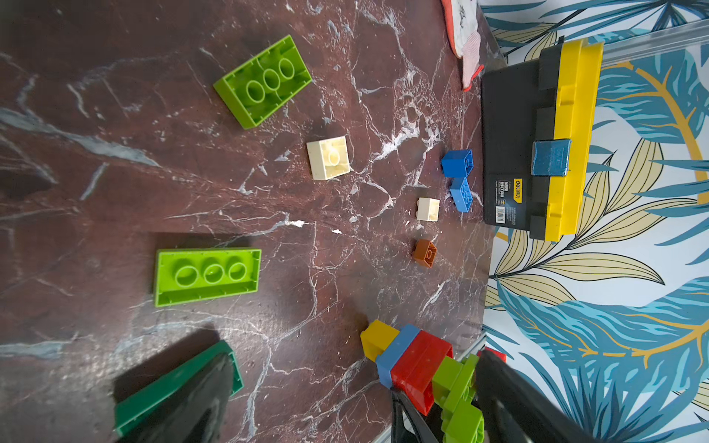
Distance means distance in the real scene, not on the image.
Quick check: how far is point <389, 38> from point <215, 261>?
Answer: 29.6 cm
Could you estimate how far point <74, 262> is from the camera?
Answer: 13.2 cm
how far between point <74, 262> and point <159, 237>
Answer: 3.8 cm
